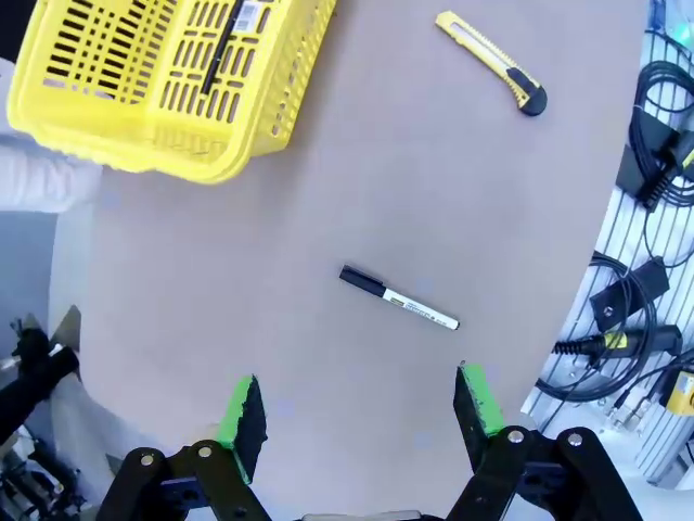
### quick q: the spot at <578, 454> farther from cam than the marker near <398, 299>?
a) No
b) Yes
a) No

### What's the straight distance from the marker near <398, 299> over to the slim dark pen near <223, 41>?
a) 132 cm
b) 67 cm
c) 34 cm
c) 34 cm

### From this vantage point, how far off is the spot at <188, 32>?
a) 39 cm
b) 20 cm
a) 39 cm

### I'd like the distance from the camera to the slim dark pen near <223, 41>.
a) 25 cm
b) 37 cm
b) 37 cm

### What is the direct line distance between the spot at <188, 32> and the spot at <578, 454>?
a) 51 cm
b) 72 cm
a) 51 cm

